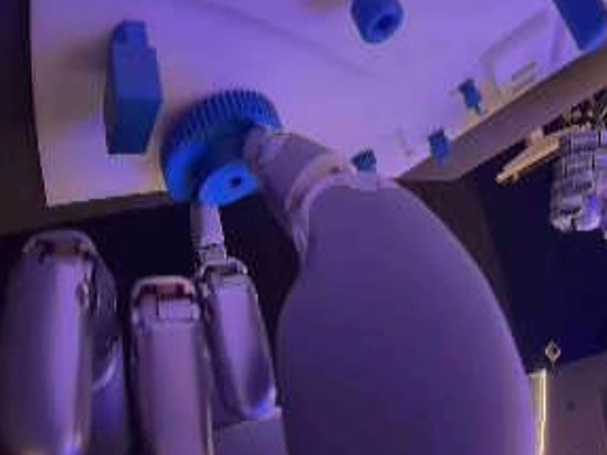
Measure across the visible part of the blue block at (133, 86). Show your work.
True size ~ 3.1 cm
Opposite edges: (133, 22), (133, 155)
Size in the image = 155 - 22 = 133 px
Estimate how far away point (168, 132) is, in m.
0.112
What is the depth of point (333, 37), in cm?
8.8
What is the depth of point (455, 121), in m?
0.245
